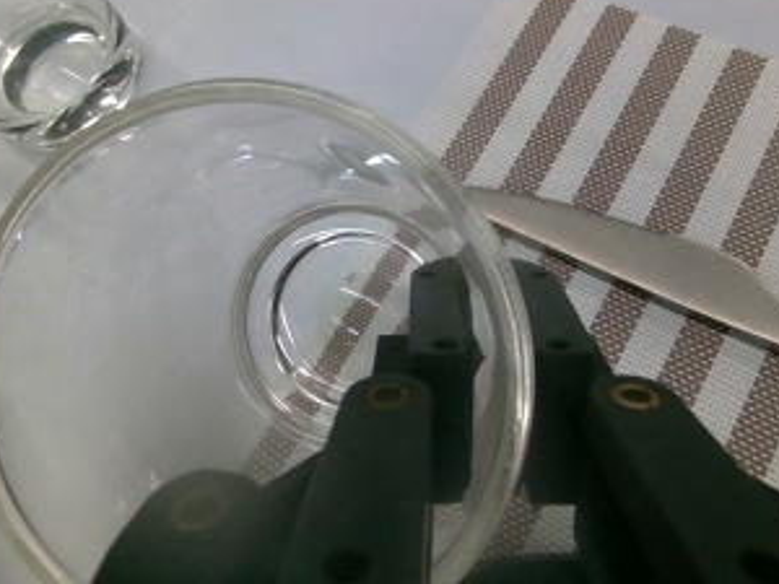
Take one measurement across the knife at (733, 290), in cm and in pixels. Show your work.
Actual size ≈ 1.9 cm
Edges: (719, 322), (745, 265)
Size in pixels = sqrt((745 - 719)^2 + (322 - 265)^2) = 63 px
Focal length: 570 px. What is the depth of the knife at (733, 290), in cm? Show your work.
Distance = focal length * actual size / size in pixels = 570 * 1.9 / 63 = 17.2 cm
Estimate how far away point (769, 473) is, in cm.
14.7
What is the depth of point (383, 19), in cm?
21.4
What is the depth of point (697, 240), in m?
0.168
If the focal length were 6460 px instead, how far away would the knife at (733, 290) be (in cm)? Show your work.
Distance = focal length * actual size / size in pixels = 6460 * 1.9 / 63 = 194.8 cm
